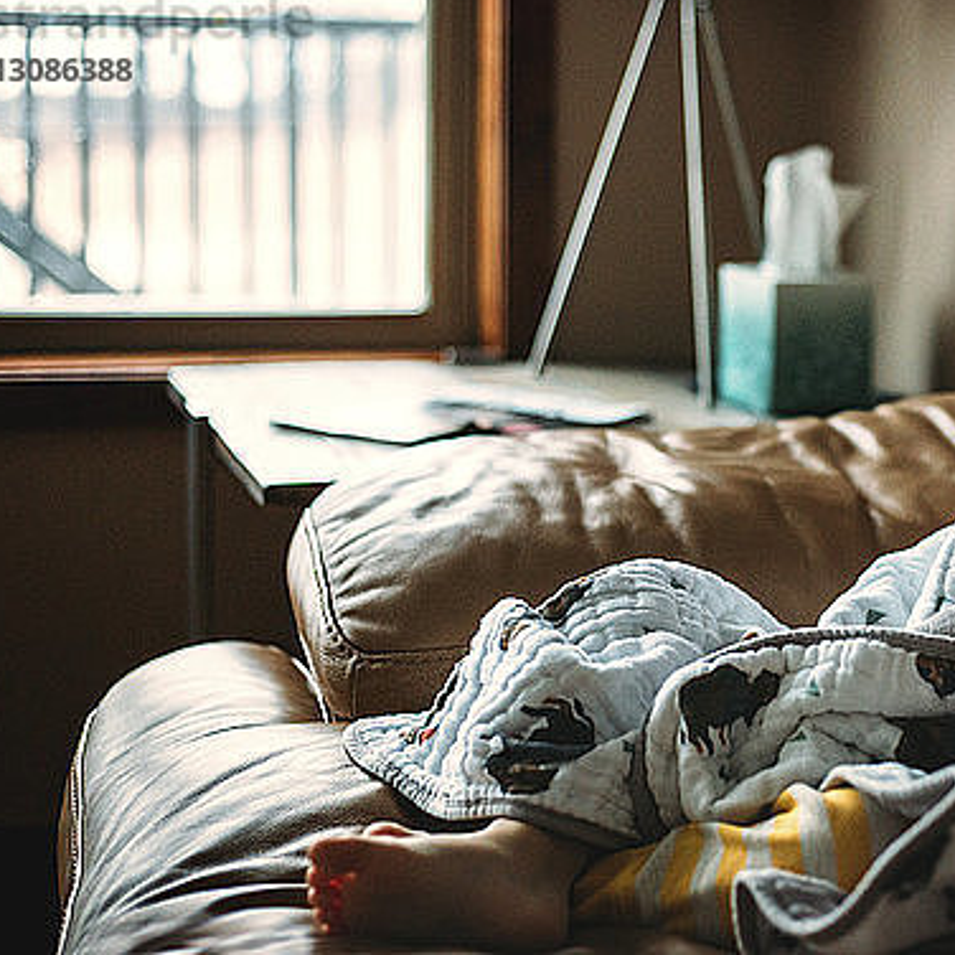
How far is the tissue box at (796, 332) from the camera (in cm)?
232.6
